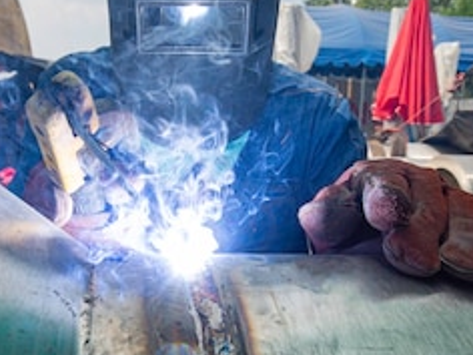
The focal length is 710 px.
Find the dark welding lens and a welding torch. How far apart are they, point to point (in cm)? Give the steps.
Dark welding lens: at (193, 27), depth: about 83.4 cm
Welding torch: at (79, 135), depth: about 79.5 cm
Offset across the image: about 18.5 cm
Depth offset = 83.4 - 79.5 = 3.9 cm
Distance = sqrt(offset across the image^2 + depth offset^2) = sqrt(18.5^2 + 3.9^2) = 18.9 cm
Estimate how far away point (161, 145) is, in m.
0.925
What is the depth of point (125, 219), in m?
0.877
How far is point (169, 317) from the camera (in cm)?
36.6
